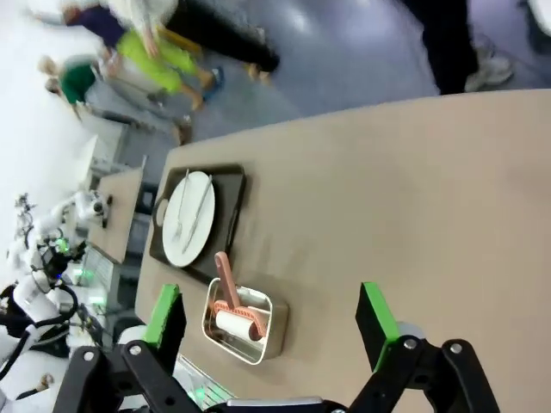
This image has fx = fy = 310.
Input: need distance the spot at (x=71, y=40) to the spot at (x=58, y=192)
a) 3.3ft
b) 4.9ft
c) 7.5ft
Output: c
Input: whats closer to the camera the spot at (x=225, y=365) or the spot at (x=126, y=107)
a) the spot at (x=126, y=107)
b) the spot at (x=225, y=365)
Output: b
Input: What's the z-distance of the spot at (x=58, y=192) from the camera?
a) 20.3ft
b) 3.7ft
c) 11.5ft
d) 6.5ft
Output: c
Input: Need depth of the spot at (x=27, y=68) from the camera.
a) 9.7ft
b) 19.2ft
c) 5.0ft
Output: a
